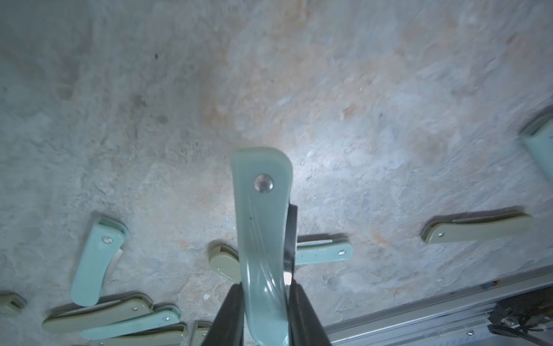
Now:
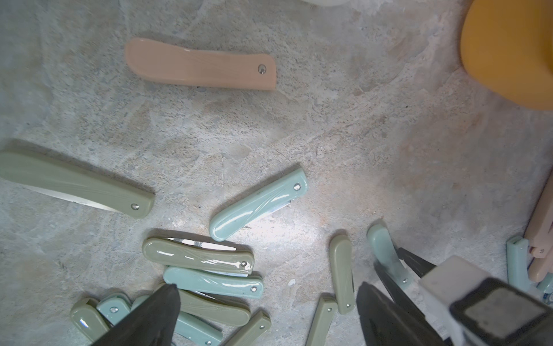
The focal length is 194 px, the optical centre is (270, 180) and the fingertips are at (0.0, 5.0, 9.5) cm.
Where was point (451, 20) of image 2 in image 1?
out of view
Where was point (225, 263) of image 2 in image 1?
[119, 313]
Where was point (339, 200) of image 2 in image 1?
[182, 218]
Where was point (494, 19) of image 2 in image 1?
out of view
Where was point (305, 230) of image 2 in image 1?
[174, 258]
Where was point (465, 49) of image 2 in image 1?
out of view
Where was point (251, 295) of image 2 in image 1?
[166, 323]
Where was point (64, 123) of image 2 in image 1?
out of view
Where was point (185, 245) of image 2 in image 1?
[77, 315]
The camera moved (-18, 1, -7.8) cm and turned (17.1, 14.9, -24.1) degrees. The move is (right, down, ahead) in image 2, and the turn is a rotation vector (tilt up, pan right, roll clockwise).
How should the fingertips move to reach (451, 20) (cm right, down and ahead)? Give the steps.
In image 1: out of view, so can't triangulate
Depth ≈ 15.5 cm
Right of the camera ≈ 14.6 cm
Down from the camera ≈ -12.0 cm
From the fingertips = (right, down, depth) - fingertips = (14.6, -12.0, 15.5) - (0.0, 5.0, 9.5) = (14.6, -17.0, 6.0) cm
Would closing now pinch that exact spot? no
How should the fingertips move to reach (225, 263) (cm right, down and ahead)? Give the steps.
In image 1: (119, 313)
Lens distortion: small
With the camera's turn undone = (119, 313) rotated by (-17.1, -14.9, 24.1) degrees = (-167, 352)
Parallax in x = -167 - 225 = -392 px
Pixels from centre = -167 - 270 = -437 px
Depth = (focal length × move right - pixels from centre × move ahead) / parallax = (194 × (-18) - (-437) × (-7.8)) / (-392) = (-3492 - 3408.6) / (-392) = -6900.6 / (-392) = 17.6 cm
Right of the camera ≈ -4.1 cm
Down from the camera ≈ 7.0 cm
From the fingertips = (right, down, depth) - fingertips = (-4.1, 7.0, 17.6) - (0.0, 5.0, 9.5) = (-4.1, 2.0, 8.1) cm
Would closing now pinch that exact spot? no
